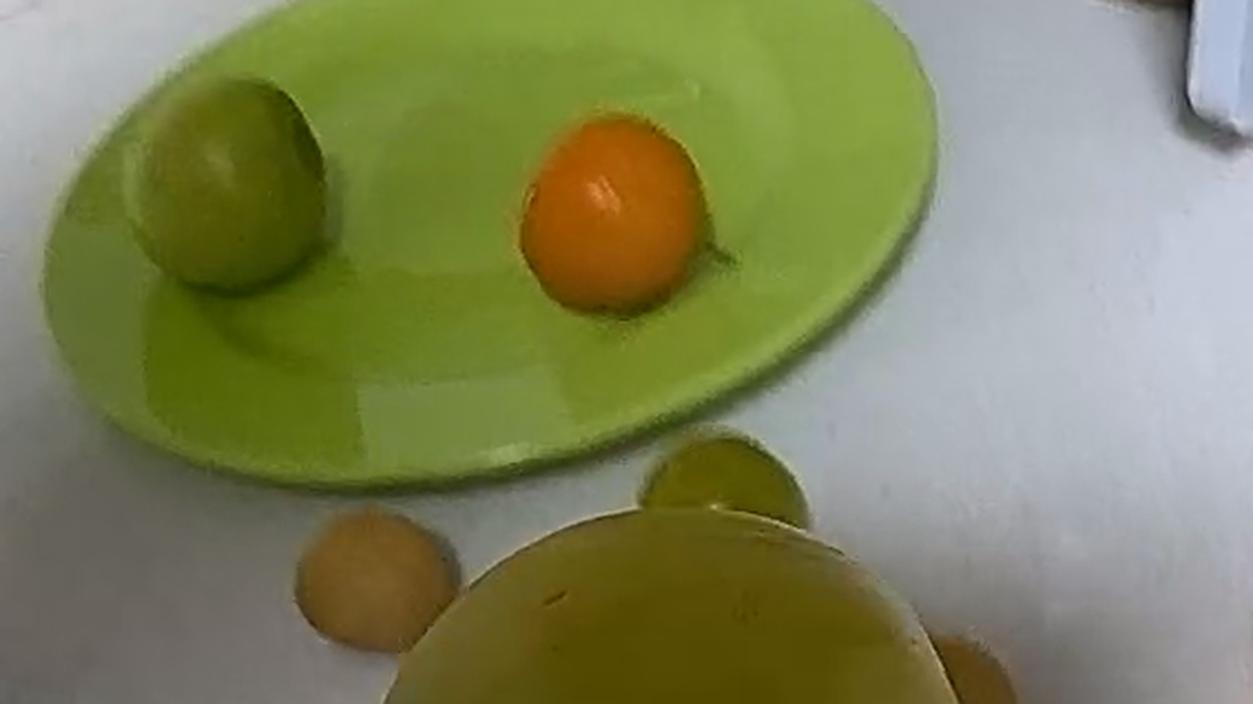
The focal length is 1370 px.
If the green lime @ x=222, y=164 slid into the small orange @ x=616, y=213, which way would the small orange @ x=616, y=213 get knocked from the camera's view, left or right? -> right
Which side of the frame should the arm head for if it wants to touch the green lime: left or right? -> left
